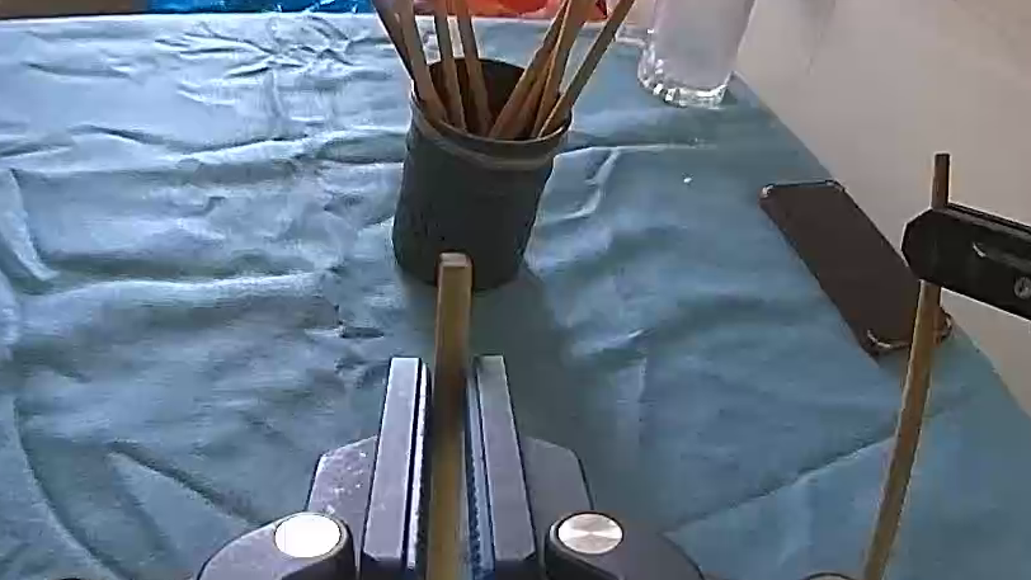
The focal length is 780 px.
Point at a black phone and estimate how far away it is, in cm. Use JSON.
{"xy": [818, 217], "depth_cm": 51.9}
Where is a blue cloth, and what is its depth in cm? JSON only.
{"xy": [106, 292], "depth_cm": 37.7}
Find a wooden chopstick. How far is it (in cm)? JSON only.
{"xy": [556, 119], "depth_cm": 39.3}
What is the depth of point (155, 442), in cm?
31.2
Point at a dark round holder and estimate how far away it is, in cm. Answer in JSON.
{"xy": [465, 188], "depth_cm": 38.0}
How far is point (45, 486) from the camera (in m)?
0.280
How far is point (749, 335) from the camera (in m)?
0.424
